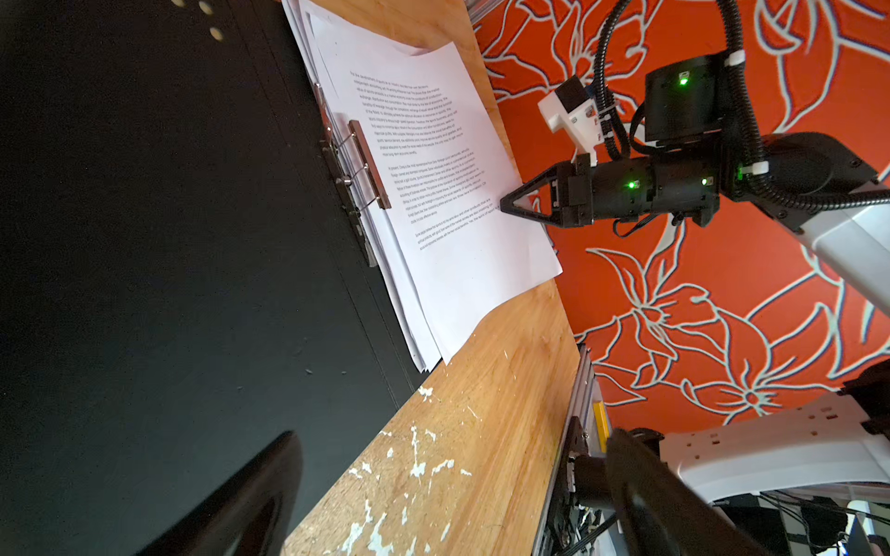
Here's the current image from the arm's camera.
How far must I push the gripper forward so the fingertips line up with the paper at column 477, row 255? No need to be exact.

12in

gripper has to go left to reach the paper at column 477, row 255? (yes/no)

no

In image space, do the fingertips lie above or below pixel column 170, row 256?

below

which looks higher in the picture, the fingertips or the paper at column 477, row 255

the paper at column 477, row 255

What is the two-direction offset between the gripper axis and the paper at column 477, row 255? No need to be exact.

1in to the right, then 3in down

